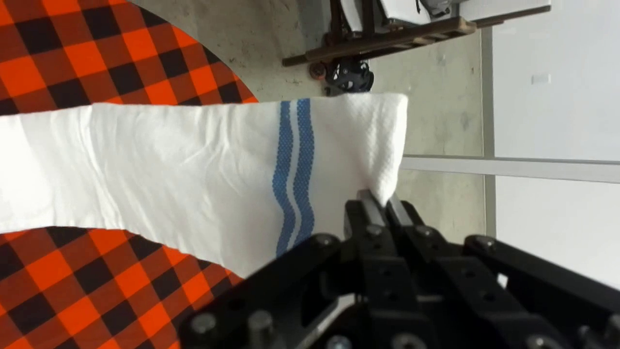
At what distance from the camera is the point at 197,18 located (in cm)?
141.5

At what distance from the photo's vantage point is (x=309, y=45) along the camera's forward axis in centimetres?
183.2

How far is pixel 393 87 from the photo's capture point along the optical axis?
7.423ft

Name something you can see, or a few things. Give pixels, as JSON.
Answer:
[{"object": "towel", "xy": [193, 160]}]

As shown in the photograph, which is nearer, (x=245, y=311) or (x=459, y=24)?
(x=245, y=311)

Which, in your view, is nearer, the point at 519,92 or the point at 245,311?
the point at 245,311

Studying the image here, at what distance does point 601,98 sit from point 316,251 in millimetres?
3300

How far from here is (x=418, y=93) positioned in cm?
244.6

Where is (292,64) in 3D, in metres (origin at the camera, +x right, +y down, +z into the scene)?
(-0.081, -0.534, 1.729)

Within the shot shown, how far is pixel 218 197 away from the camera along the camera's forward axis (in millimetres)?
229

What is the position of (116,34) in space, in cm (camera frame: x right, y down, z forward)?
(-28.1, -20.5, 51.9)

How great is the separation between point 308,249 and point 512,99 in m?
3.394

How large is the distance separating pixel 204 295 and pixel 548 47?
10.432 feet

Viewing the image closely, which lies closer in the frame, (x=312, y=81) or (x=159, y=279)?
(x=159, y=279)

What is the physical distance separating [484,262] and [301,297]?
2.37 inches

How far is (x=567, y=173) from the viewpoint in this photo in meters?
1.416

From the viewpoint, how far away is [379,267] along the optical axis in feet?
0.329

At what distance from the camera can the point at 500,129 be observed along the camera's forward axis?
120.73 inches
